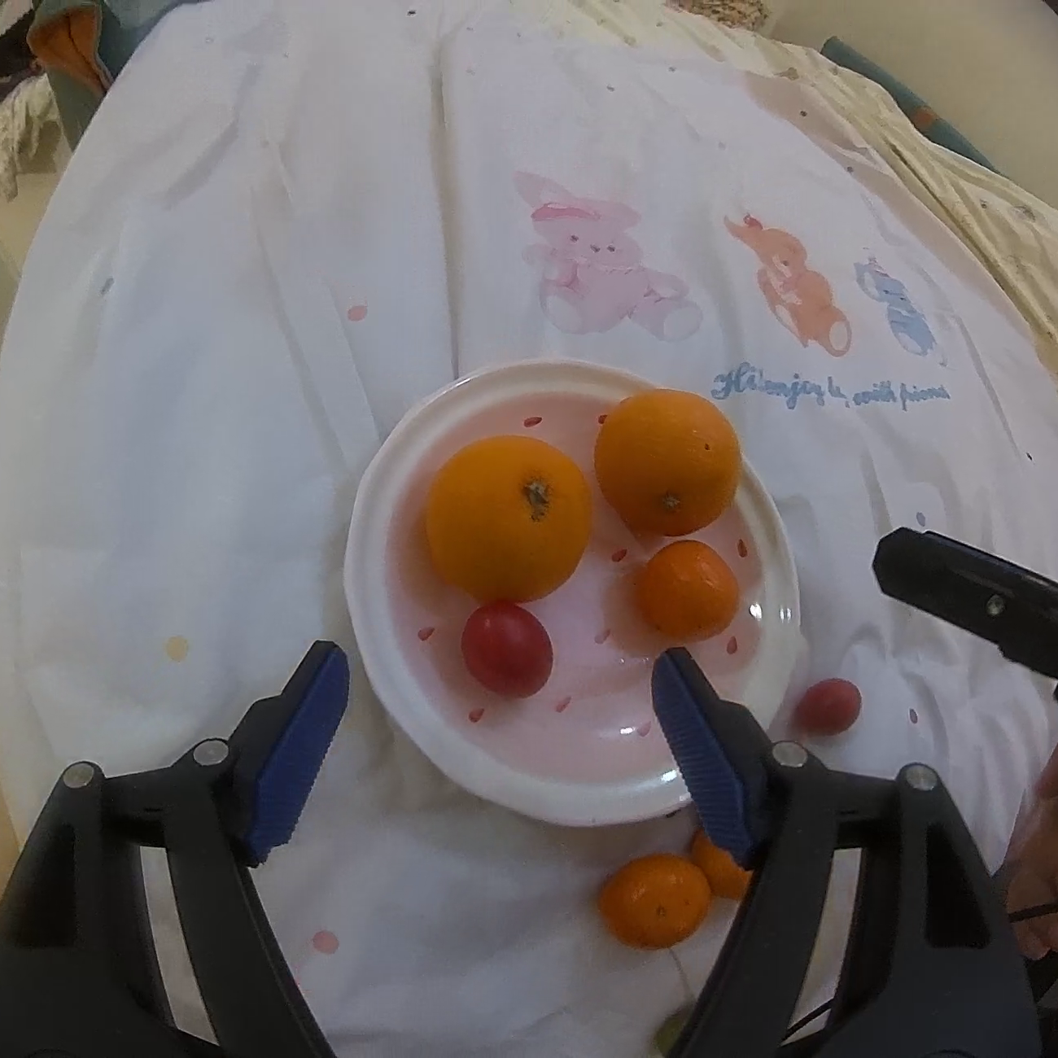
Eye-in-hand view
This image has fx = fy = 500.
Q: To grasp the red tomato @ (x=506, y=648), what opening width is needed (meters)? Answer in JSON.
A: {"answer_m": 0.035}
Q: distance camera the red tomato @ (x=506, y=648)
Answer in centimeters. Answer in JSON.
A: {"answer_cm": 16.8}
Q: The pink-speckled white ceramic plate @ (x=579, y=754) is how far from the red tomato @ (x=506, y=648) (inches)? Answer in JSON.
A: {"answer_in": 2.2}
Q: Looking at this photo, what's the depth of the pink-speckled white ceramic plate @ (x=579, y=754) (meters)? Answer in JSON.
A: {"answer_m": 0.180}
